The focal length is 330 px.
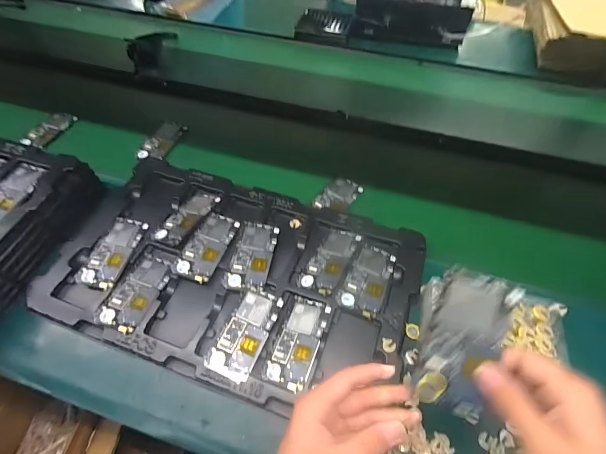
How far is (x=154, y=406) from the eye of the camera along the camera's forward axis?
43.2 centimetres

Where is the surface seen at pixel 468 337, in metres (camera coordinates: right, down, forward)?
(0.150, 0.100, 0.294)

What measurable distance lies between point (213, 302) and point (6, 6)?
131.9 centimetres

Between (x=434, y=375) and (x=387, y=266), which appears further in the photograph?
(x=387, y=266)

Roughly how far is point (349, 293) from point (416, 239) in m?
0.152

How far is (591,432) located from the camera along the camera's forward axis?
0.231 metres

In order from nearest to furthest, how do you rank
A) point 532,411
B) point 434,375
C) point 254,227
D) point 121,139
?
point 532,411, point 434,375, point 254,227, point 121,139

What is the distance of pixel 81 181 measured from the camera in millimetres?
589

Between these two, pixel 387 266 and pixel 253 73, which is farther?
pixel 253 73

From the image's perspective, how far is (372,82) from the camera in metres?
1.075

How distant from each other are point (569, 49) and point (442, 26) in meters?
0.323

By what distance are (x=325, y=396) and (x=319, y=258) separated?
0.262 m

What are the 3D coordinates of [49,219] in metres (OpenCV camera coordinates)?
(-0.406, -0.013, 0.536)

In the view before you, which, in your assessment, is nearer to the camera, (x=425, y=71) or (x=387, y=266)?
(x=387, y=266)

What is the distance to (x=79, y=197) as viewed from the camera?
0.587m

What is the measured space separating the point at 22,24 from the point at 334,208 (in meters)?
1.356

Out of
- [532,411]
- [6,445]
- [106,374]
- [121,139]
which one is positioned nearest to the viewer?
[532,411]

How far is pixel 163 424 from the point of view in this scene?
0.427 meters

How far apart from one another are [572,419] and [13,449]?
4.319ft

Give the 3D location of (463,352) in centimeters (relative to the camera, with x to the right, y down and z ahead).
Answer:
(14.7, 11.5, 29.5)

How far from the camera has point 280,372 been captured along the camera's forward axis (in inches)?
17.40

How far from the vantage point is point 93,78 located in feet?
4.588

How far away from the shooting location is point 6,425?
90.3 centimetres
